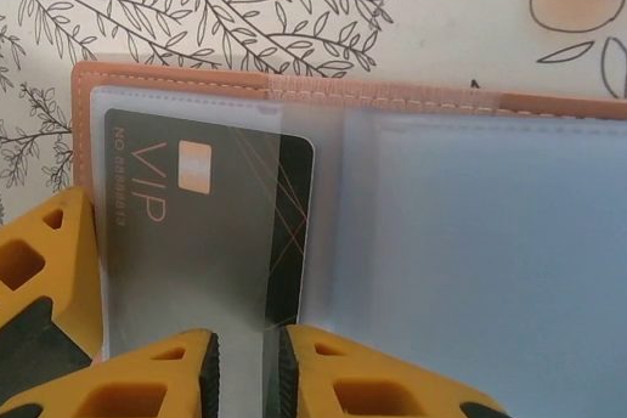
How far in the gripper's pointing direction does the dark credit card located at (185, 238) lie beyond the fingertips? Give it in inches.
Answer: 1.1 in.
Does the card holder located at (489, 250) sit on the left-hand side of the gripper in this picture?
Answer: No.
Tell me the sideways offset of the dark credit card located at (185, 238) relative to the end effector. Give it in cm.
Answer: 1.5 cm to the left.
